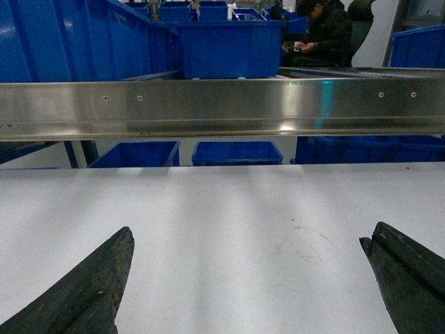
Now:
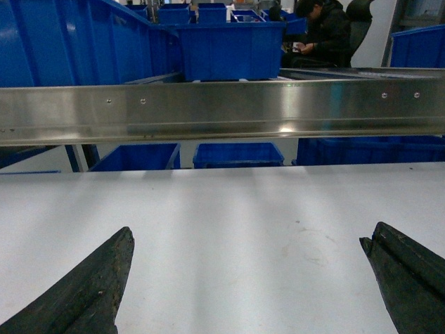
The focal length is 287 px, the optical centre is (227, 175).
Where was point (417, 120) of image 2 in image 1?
[414, 120]
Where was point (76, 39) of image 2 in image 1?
[73, 35]
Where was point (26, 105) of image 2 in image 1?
[23, 101]
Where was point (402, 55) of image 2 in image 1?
[402, 55]
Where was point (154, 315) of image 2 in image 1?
[147, 310]
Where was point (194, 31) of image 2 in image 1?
[194, 29]
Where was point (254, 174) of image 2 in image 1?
[251, 172]
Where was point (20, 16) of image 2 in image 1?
[18, 12]
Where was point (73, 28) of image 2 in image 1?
[70, 24]
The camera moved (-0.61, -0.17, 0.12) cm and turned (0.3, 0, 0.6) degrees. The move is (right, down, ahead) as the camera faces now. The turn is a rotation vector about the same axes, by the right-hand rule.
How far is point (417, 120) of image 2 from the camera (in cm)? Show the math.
Same point in image 1: (414, 120)
Lens distortion: small
Corrected for the turn = (414, 120) rotated by (-0.3, 0, -0.6) degrees = (413, 120)
Shift in x = 413 - 417 = -4 px, too small to triangulate
Depth ≈ 51.1 cm
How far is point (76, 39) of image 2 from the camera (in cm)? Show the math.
Same point in image 1: (73, 35)
Lens distortion: small
Corrected for the turn = (73, 35) rotated by (-0.3, 0, -0.6) degrees = (72, 38)
Shift in x = 72 - 76 = -4 px, too small to triangulate
Depth ≈ 45.1 cm
